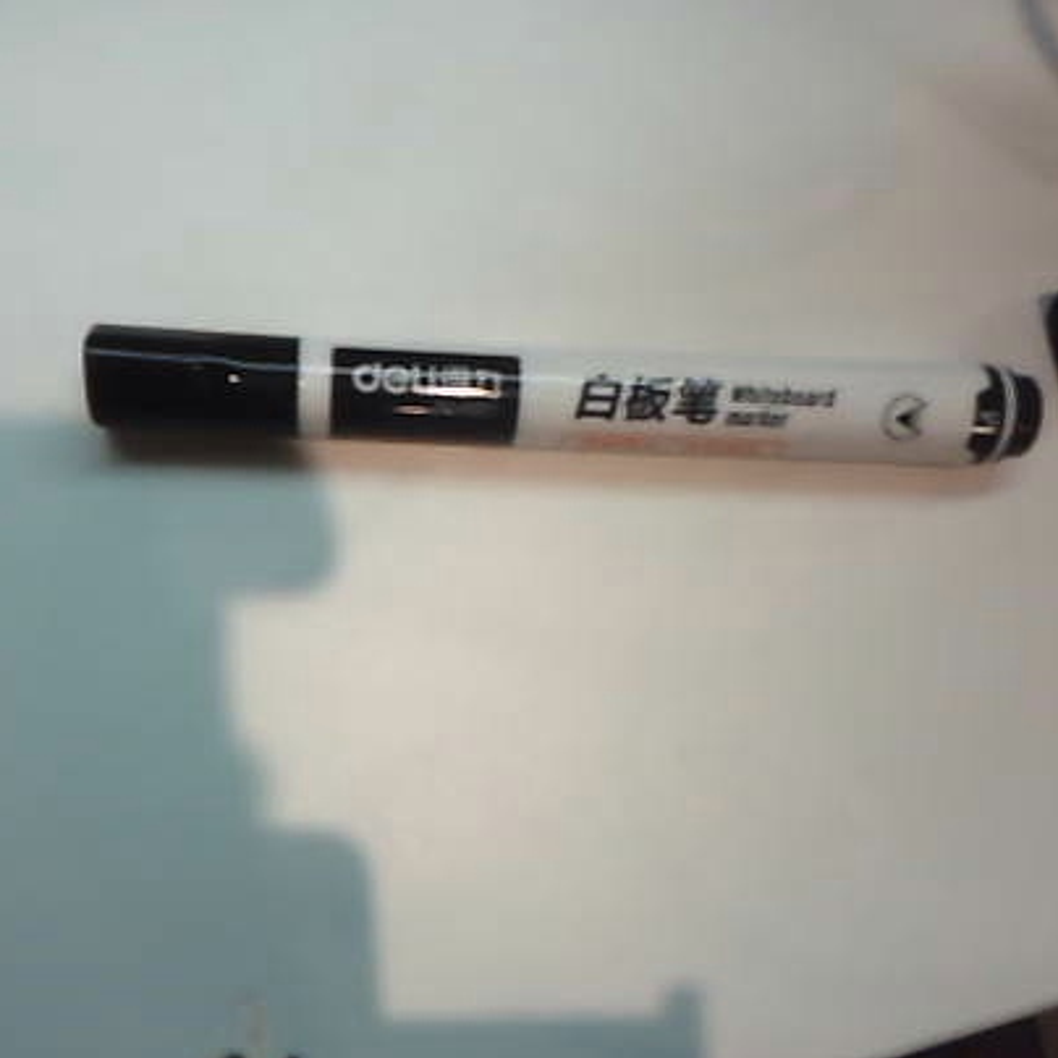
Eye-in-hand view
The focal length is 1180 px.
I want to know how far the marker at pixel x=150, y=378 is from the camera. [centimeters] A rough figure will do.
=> ~17 cm
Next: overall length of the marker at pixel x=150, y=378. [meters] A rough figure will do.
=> ~0.14 m
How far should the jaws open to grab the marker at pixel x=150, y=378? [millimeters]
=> ~14 mm
